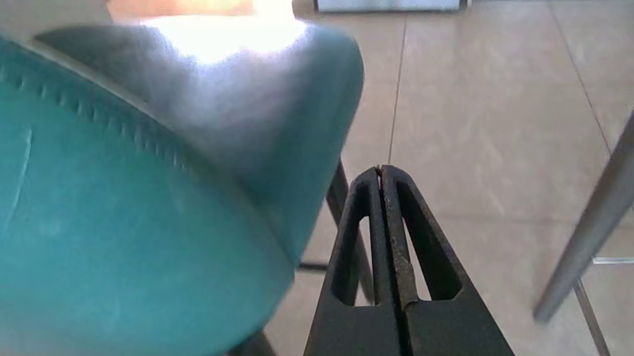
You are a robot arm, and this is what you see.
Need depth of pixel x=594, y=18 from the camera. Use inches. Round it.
62 inches

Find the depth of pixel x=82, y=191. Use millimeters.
147 millimeters

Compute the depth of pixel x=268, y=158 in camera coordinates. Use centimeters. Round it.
31 centimeters

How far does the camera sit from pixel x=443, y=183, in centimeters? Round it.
109 centimeters

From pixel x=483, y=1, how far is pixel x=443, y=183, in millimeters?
1119 millimeters

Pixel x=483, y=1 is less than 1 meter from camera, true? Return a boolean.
false

